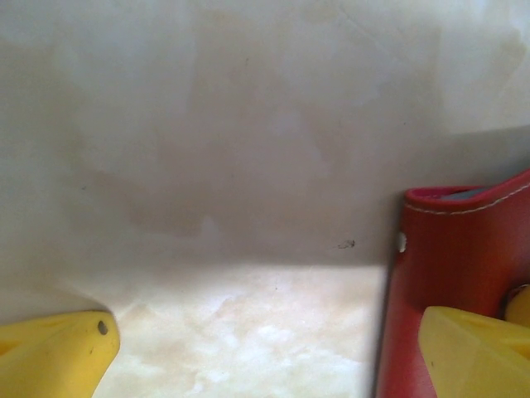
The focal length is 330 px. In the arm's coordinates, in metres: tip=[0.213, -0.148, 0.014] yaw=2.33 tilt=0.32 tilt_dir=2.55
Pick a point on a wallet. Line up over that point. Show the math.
Wallet: at (462, 257)
Where the gripper would land: (254, 303)
Gap right in the picture ≈ 0.056 m
Gap up in the picture ≈ 0.018 m
Picture right, in the arm's axes = (cos(yaw), sin(yaw)) = (cos(2.33), sin(2.33)) = (-0.688, 0.725)
Picture up, in the arm's axes = (-sin(yaw), cos(yaw)) = (-0.725, -0.688)
Move = gap right · picture right + gap up · picture up = 0.056 · (-0.688, 0.725) + 0.018 · (-0.725, -0.688) = (-0.052, 0.028) m
Goal = tip + move = (0.213, -0.148) + (-0.052, 0.028) = (0.161, -0.120) m
Distance to move = √((-0.052)² + 0.028²) = 0.059 m
Already lined up (within 0.02 m)? 0.059 ≥ 0.02, so no
